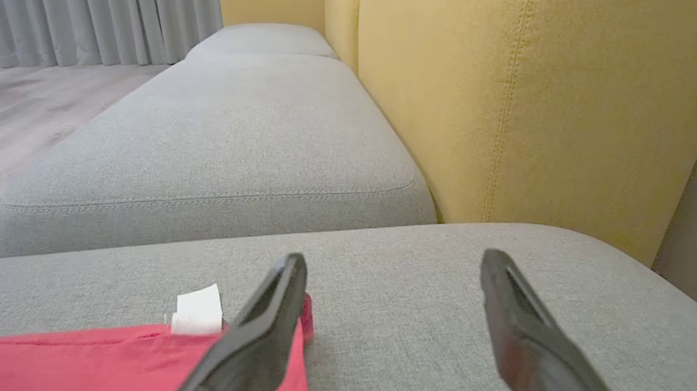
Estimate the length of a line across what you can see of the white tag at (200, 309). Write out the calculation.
Physical span ~ 2.7 cm
Edge pixels: (176, 309), (221, 309)
Span in the image = 221 - 176 = 45 px
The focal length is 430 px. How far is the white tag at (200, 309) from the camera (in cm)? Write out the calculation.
Distance = focal length * physical span / span in the image = 430 * 2.7 / 45 = 25.8 cm
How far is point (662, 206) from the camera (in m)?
0.566
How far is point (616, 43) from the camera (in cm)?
44.4
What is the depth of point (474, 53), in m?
0.509
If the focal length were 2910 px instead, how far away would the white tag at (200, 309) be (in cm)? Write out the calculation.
Distance = focal length * physical span / span in the image = 2910 * 2.7 / 45 = 174.6 cm
